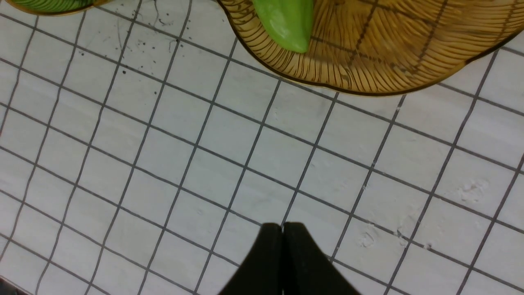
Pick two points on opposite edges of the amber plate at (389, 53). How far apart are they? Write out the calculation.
Physical size ≈ 17.1 cm
Edge pixels: (245, 47), (498, 47)
Size in the image = 498 - 245 = 253 px
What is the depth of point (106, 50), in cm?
33.8
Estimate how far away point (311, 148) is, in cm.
30.5
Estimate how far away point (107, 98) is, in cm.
34.0
